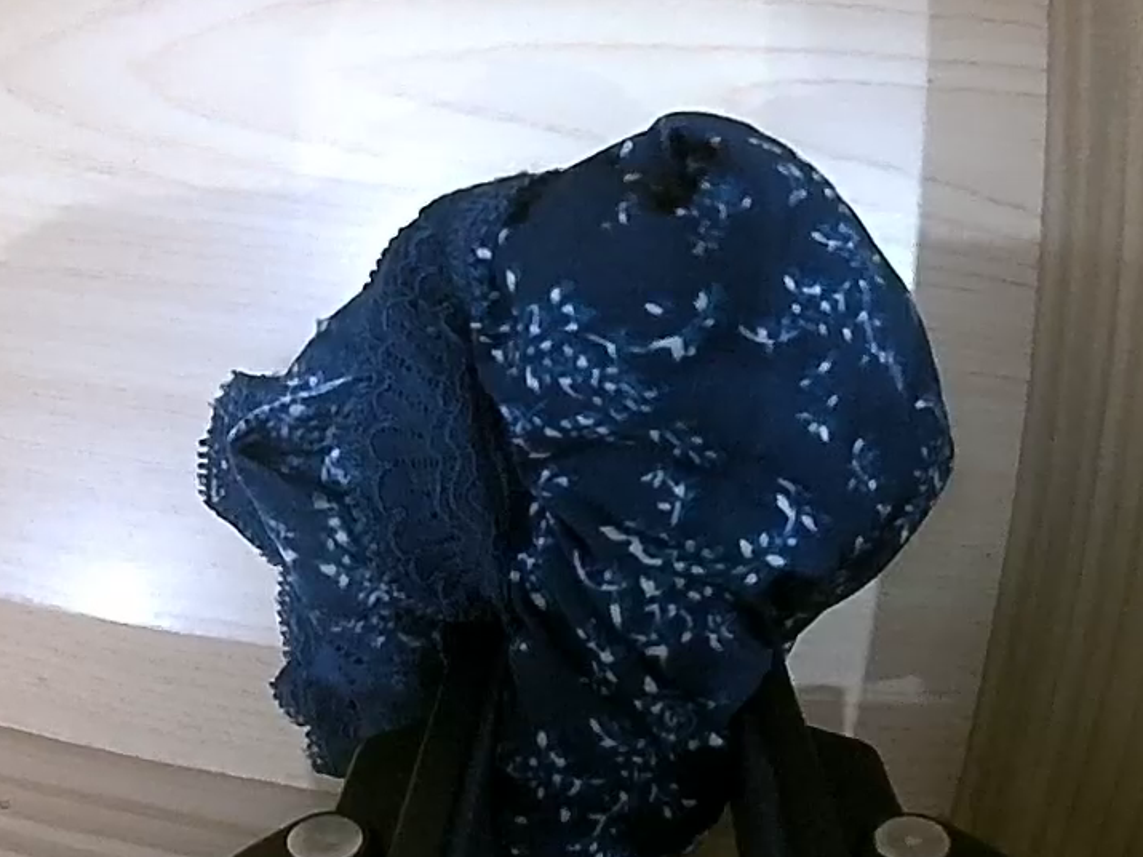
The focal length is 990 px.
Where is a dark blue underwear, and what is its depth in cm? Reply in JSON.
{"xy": [622, 438], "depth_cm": 9.0}
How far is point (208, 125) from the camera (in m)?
0.133
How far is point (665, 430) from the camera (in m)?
0.089
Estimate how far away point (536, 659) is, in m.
0.095
